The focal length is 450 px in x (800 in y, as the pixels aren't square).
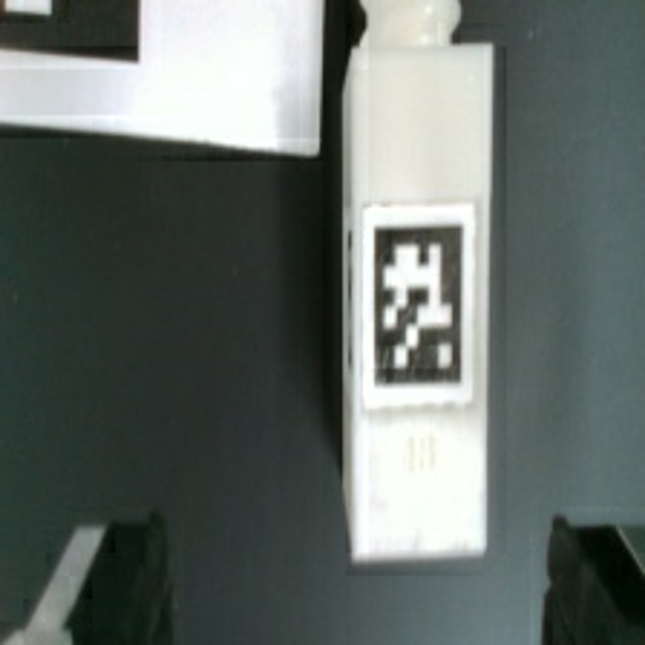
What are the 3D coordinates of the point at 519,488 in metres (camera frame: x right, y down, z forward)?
(0.056, 0.028, 0.134)

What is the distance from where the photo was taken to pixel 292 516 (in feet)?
0.433

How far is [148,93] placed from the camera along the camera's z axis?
12.5 centimetres

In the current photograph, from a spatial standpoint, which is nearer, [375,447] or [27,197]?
[375,447]

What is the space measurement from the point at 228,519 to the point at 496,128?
0.099m

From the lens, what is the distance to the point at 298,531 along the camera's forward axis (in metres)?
0.132

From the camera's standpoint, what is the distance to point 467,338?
0.332ft

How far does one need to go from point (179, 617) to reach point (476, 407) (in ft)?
0.295

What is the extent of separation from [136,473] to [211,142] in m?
0.057

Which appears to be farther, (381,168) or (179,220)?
(179,220)

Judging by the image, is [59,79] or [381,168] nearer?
[381,168]

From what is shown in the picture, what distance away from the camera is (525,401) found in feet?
0.436

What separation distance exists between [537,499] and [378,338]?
6.6 cm

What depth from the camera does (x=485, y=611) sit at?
13.5 centimetres

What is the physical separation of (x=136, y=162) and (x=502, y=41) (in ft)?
0.339

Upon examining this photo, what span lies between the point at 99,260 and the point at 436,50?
94 mm

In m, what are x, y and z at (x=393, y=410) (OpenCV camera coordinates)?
(0.015, 0.012, 0.101)

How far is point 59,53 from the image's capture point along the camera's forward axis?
0.406 feet

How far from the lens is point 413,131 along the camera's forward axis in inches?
3.87

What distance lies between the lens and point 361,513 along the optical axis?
10.2 centimetres

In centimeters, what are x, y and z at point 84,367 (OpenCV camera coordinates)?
(-6.8, 0.8, 12.8)
